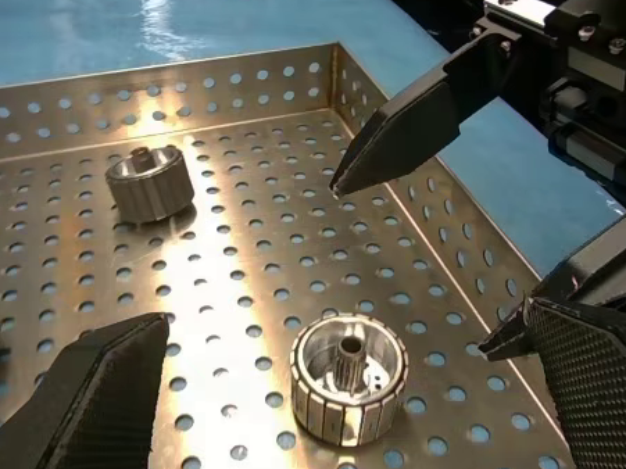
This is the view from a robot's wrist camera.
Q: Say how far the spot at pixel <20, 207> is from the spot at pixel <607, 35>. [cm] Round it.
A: 24 cm
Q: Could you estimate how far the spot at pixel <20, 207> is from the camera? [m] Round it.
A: 0.25 m
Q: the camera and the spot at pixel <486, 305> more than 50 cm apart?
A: No
